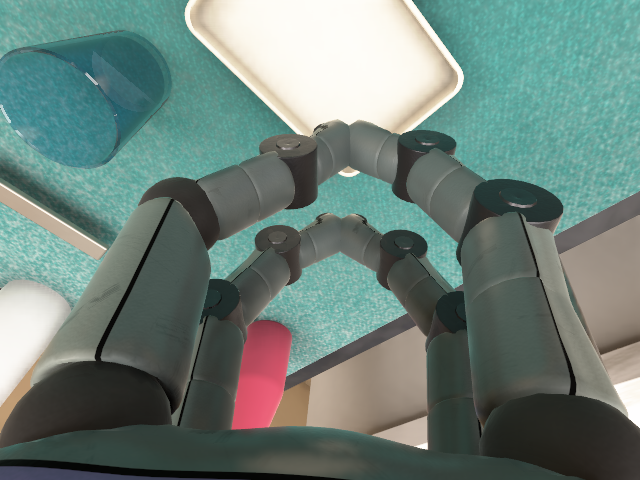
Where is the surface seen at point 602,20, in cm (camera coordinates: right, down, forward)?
(15.9, -12.3, 20.8)

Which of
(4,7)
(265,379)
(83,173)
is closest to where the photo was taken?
(4,7)

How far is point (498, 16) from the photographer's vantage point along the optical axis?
0.21 metres

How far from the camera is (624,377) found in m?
0.41

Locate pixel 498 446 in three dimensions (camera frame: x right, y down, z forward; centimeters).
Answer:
(2.1, 2.4, 4.4)

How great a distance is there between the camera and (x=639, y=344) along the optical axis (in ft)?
1.38

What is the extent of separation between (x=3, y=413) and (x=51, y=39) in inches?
51.99

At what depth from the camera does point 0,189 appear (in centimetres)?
28.5

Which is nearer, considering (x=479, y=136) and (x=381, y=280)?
(x=381, y=280)

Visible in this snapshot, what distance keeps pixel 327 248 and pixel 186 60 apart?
0.18m

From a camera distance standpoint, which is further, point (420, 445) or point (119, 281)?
point (420, 445)

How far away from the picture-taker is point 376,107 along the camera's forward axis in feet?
0.74

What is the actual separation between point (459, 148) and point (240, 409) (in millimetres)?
276

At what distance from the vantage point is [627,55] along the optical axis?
21.7 cm

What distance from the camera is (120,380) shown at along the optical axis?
46 millimetres

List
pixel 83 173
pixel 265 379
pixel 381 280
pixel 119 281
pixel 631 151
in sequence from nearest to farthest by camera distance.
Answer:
1. pixel 119 281
2. pixel 381 280
3. pixel 631 151
4. pixel 83 173
5. pixel 265 379

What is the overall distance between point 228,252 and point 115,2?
197 mm

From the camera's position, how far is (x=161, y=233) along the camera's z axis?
6.8 centimetres

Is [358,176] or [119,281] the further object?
[358,176]

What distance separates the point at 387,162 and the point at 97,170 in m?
0.28

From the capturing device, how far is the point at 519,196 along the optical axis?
0.255ft

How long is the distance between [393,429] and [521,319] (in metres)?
0.61

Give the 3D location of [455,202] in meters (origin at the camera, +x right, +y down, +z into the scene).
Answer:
(0.031, -0.009, 0.085)
